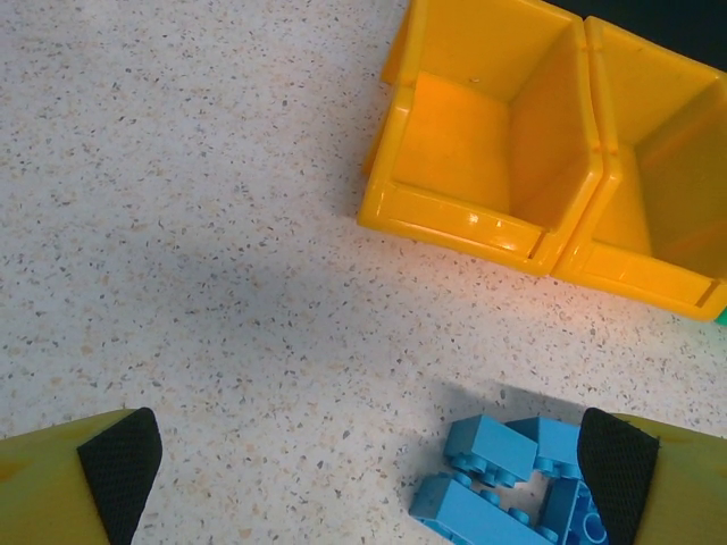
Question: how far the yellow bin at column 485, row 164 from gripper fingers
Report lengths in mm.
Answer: 272

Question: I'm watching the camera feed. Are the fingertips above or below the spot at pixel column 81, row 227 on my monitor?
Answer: below

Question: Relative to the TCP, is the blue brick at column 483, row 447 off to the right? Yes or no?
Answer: yes

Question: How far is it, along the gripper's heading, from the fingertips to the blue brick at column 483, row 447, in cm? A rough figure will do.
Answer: 8

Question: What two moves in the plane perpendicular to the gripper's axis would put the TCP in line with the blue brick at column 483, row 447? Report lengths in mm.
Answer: right: 53 / down: 94

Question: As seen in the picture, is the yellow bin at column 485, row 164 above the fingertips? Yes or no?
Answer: yes

